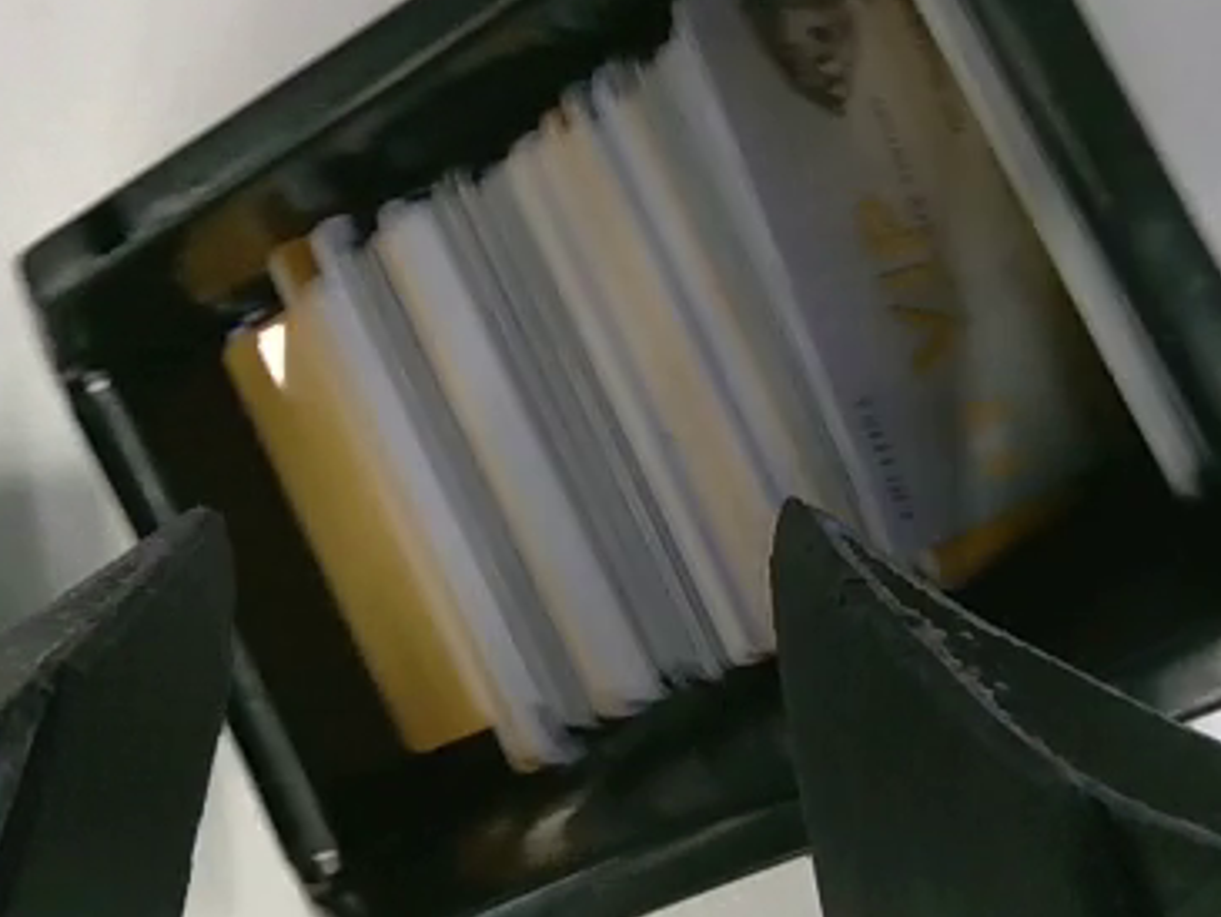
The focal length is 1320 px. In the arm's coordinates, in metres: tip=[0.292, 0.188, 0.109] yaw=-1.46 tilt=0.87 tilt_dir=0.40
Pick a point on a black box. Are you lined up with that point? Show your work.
Black box: pixel (453, 868)
Spot straight below the gripper: (615, 480)
Error right in the image ≈ -0.024 m
Error up in the image ≈ -0.060 m
Image right, in the arm's axes = (cos(yaw), sin(yaw)) = (cos(-1.46), sin(-1.46)) = (0.111, -0.994)
Image up, in the arm's axes = (-sin(yaw), cos(yaw)) = (0.994, 0.111)
Move = error right * image right + error up * image up = -0.024 * (0.111, -0.994) + (-0.060) * (0.994, 0.111) = (-0.062, 0.017) m
New position = tip + move = (0.292, 0.188) + (-0.062, 0.017) = (0.230, 0.205) m
Distance to move = sqrt((-0.062)^2 + 0.017^2) = 0.064 m
Lined up (within 0.02 m)? 0.064 >= 0.02, so no
